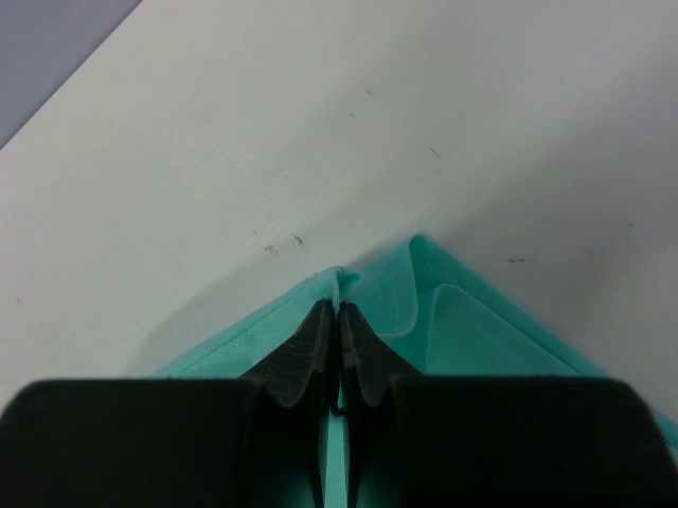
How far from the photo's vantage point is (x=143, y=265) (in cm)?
23.9

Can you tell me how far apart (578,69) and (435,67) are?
0.201 feet

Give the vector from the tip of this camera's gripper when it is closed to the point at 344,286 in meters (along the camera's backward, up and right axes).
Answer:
(-0.056, 0.002, 0.007)

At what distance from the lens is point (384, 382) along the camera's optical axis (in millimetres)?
76

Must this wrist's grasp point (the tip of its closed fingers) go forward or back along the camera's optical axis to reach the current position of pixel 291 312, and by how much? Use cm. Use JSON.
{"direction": "forward", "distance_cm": 6.3}

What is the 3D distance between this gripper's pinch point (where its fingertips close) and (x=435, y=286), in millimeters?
63

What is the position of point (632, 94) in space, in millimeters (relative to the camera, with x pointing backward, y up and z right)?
(-173, 66, 124)

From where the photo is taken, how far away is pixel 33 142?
0.863 ft

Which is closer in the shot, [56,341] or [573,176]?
[573,176]

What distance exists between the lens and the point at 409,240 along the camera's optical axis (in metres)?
0.197

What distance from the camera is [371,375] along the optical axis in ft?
0.265

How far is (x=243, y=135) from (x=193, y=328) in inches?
4.27

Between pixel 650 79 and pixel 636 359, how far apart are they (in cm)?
11.6

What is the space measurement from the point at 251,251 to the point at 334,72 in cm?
10.1

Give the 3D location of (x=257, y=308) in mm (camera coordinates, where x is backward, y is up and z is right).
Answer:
(-219, -29, -41)

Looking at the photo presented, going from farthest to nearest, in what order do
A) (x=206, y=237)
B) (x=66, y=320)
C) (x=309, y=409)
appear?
1. (x=66, y=320)
2. (x=206, y=237)
3. (x=309, y=409)

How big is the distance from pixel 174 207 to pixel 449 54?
0.164 meters

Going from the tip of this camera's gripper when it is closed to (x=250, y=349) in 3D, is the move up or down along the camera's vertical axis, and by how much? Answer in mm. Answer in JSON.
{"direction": "down", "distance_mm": 30}

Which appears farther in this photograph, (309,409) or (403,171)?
(403,171)

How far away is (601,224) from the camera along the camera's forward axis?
0.576 ft

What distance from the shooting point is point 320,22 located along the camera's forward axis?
0.694ft

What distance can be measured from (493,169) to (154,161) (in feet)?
0.600

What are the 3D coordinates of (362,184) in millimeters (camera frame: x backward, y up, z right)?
(-204, 33, 13)

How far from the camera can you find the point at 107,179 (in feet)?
0.809

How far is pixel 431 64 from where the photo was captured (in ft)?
0.643

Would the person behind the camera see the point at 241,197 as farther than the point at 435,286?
Yes

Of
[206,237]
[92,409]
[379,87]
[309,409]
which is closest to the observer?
[92,409]
